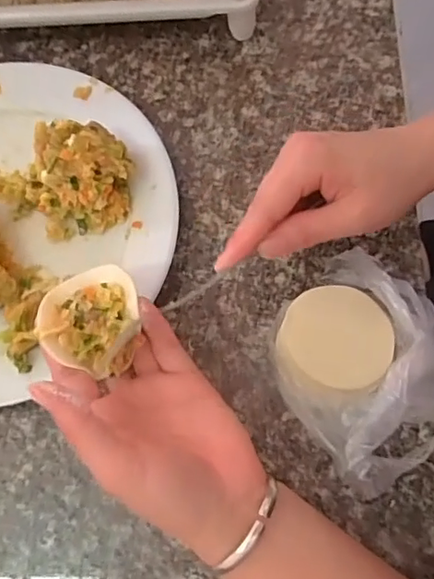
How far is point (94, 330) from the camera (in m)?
0.302
